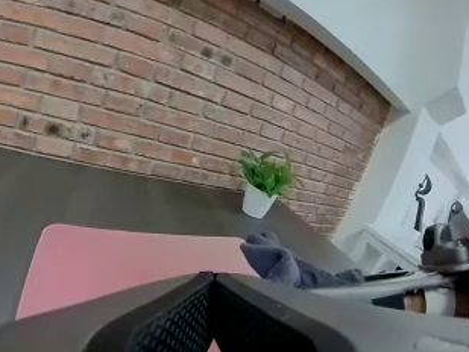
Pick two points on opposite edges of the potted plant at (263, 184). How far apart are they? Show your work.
Real span ≈ 13.3 cm
Opposite edges: (248, 184), (290, 184)
Span in pixels = 290 - 248 = 42 px
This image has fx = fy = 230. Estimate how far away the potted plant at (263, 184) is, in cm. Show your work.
Distance from the camera = focal length · real span / span in pixels = 230 · 13.3 / 42 = 72.8 cm
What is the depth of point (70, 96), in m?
0.58
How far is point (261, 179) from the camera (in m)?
0.69
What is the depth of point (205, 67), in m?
0.69
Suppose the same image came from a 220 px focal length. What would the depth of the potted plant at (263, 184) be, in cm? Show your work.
Distance from the camera = focal length · real span / span in pixels = 220 · 13.3 / 42 = 69.7 cm
